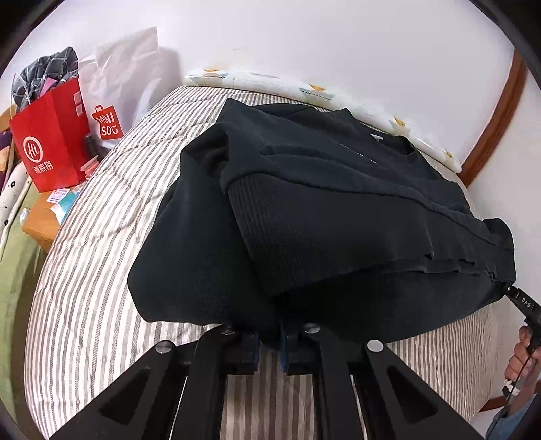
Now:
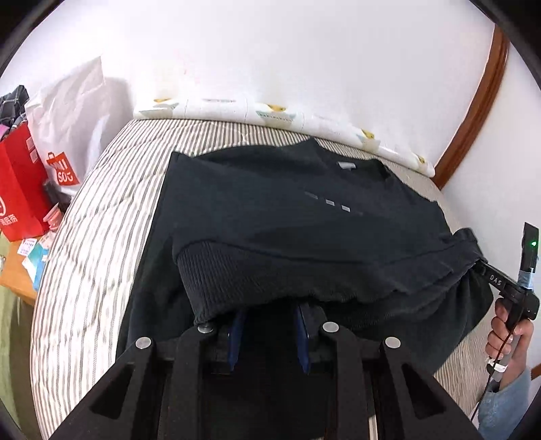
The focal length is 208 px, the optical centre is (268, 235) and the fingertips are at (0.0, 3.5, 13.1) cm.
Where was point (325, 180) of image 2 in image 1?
[357, 142]
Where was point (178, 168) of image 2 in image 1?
[232, 110]
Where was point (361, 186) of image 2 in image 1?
[388, 154]
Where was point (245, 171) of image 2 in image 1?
[291, 122]
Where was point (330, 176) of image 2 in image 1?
[361, 141]
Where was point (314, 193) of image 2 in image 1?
[348, 147]
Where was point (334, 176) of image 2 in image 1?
[365, 142]
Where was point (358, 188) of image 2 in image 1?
[385, 155]
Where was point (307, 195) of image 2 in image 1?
[342, 146]
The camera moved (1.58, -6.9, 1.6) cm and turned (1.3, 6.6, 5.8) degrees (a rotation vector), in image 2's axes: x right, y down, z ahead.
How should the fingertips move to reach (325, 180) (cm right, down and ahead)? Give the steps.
Match in image 1: (357, 142)
Lens distortion: too large to triangulate
Depth: about 28.8 cm
Right of the camera: about 8.2 cm
Down from the camera: about -8.1 cm
From the fingertips = (right, down, depth) - fingertips = (8.2, -8.1, 28.8) - (0.0, 3.5, 13.1) = (8.2, -11.6, 15.7) cm
Between the fingers? no
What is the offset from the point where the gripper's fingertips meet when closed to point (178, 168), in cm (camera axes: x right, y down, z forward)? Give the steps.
Match in image 1: (232, 110)
Lens distortion: too large to triangulate
Depth: about 21.7 cm
Right of the camera: about -10.5 cm
Down from the camera: about -7.9 cm
From the fingertips = (right, down, depth) - fingertips = (-10.5, -7.9, 21.7) - (0.0, 3.5, 13.1) = (-10.5, -11.4, 8.6) cm
Between the fingers? no
